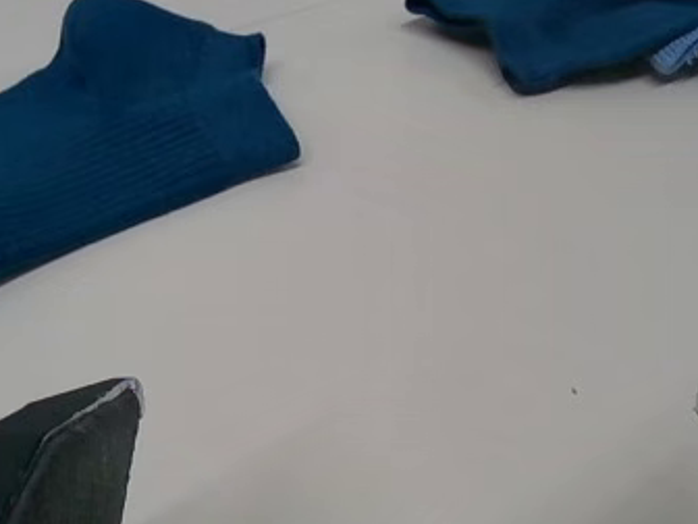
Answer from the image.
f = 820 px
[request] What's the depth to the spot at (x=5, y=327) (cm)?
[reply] 17 centimeters.
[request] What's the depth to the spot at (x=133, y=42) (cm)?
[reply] 24 centimeters.
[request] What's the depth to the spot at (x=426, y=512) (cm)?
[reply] 12 centimeters.
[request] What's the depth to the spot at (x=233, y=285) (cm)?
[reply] 17 centimeters.
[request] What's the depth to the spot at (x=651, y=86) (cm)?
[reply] 24 centimeters.
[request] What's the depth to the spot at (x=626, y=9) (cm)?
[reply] 26 centimeters.
